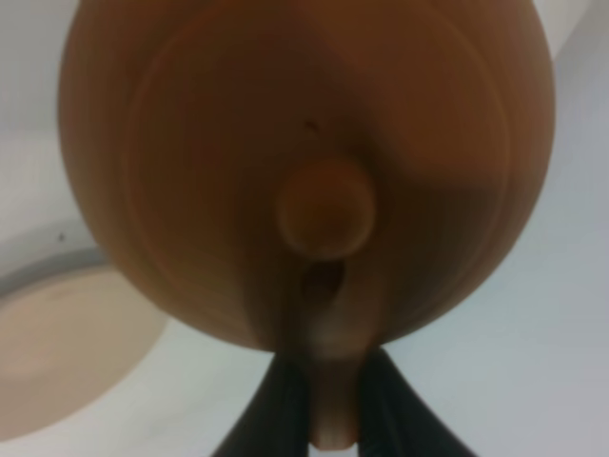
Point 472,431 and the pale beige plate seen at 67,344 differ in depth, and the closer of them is the pale beige plate seen at 67,344.
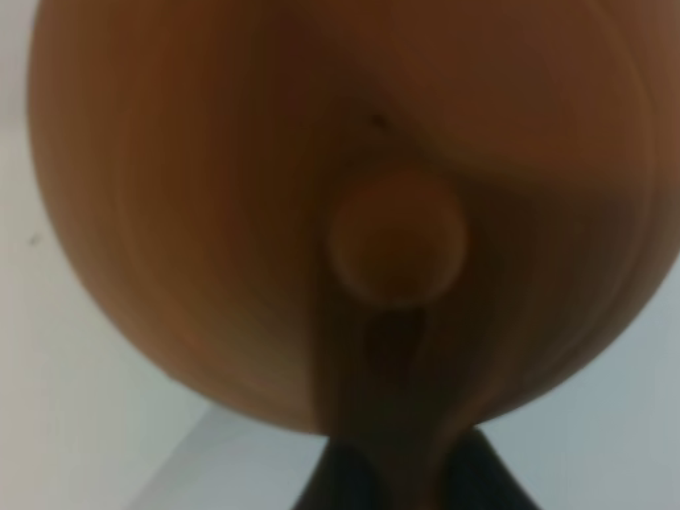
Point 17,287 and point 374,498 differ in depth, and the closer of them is point 374,498.
